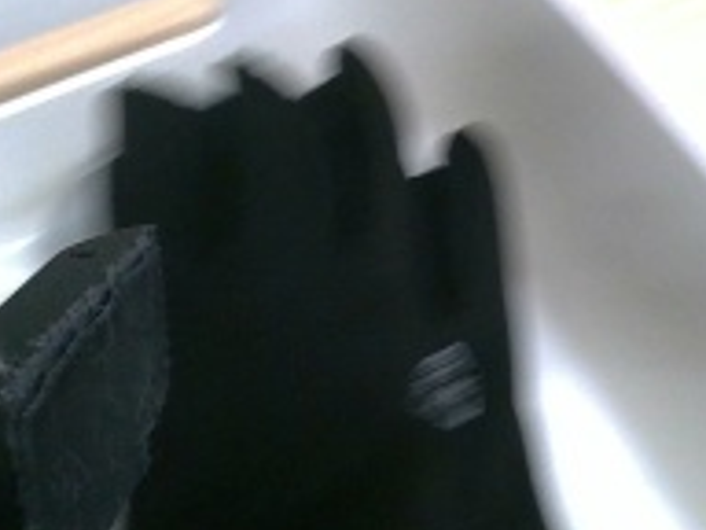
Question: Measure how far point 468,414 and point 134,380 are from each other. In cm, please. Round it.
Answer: 14

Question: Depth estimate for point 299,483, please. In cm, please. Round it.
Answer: 20

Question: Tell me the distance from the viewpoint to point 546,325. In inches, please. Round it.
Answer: 10

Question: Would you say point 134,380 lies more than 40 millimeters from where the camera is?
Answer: Yes

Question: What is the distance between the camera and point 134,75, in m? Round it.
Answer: 0.22

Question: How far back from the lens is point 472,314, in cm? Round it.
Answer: 22

